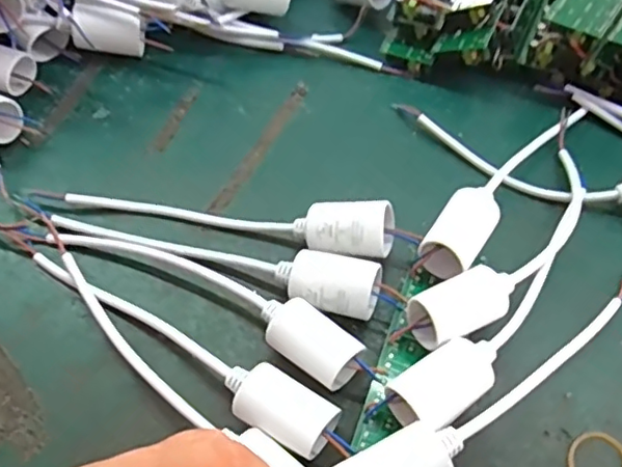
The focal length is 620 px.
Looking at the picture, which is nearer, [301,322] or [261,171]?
[301,322]

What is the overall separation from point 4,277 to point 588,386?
0.312 m

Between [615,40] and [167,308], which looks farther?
[615,40]

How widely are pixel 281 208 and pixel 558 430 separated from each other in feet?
0.643

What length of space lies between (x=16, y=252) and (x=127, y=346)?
9.2 centimetres

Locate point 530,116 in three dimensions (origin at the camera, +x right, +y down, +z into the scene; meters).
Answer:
(0.149, -0.079, 0.419)

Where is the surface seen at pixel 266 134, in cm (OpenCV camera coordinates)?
(-2.8, -6.3, 40.7)

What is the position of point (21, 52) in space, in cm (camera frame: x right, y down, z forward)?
(-18.4, -11.5, 41.9)

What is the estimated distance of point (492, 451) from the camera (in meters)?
0.283

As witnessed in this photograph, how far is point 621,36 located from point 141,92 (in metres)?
0.312

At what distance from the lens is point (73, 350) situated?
1.049ft

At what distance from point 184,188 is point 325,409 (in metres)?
0.169

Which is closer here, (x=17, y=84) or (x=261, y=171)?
(x=261, y=171)

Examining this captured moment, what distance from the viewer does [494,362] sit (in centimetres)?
28.2

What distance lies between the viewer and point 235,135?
0.405 m

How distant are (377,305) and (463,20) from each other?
21.8 cm

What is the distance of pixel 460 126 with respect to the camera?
411 mm

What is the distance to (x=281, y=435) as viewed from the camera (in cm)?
26.8

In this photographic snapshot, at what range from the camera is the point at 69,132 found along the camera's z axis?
0.411m

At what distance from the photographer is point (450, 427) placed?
25.6 centimetres

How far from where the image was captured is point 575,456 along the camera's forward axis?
0.282 meters

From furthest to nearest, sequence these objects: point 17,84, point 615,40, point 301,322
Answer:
point 17,84, point 615,40, point 301,322

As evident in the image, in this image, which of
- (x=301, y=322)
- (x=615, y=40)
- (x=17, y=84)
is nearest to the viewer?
(x=301, y=322)
